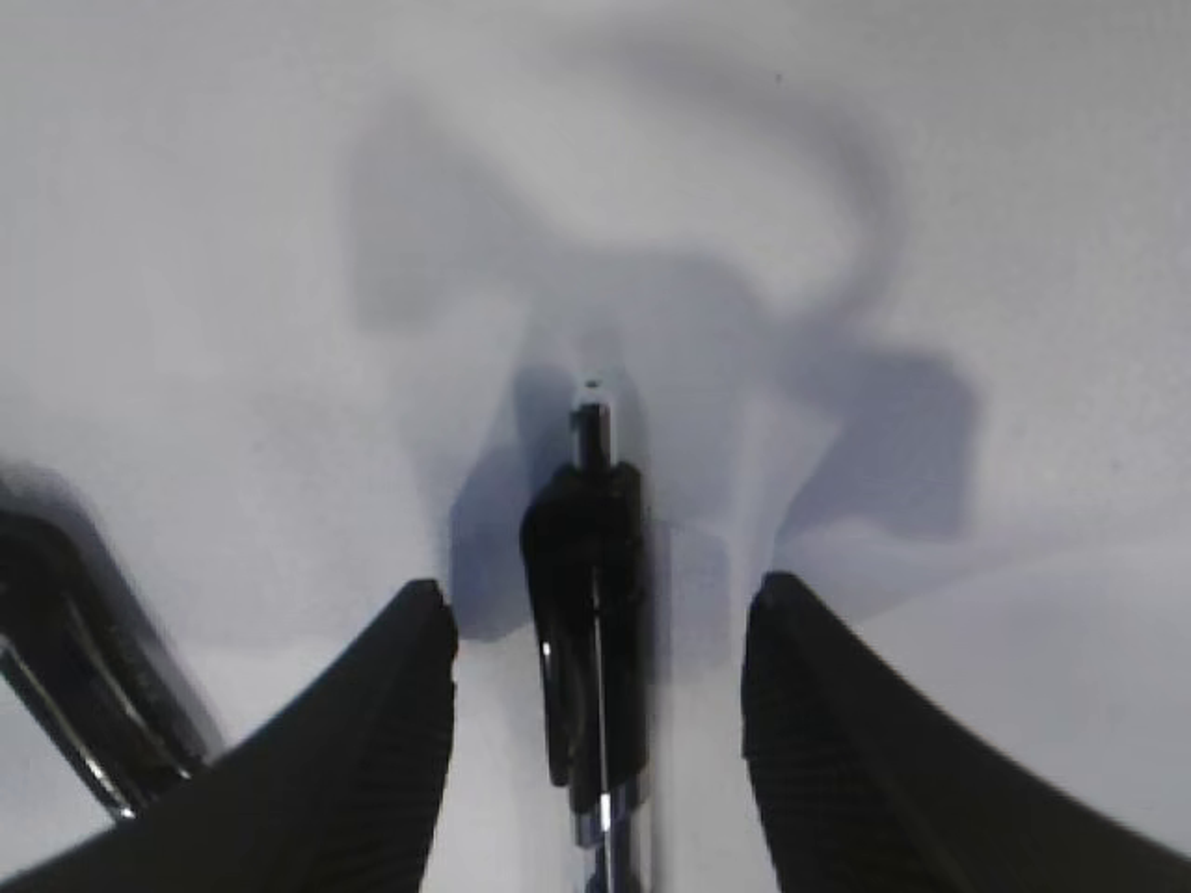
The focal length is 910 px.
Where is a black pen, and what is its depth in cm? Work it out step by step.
Pixel: (585, 521)
Edges: (537, 642), (649, 634)
Size in pixels = sqrt((649 - 537)^2 + (642 - 634)^2) = 112 px
Real size: about 1.5 cm
Depth = focal length * real size / size in pixels = 910 * 1.5 / 112 = 12.2 cm
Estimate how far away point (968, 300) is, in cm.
11.2
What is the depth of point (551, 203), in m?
0.11
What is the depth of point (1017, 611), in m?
0.12
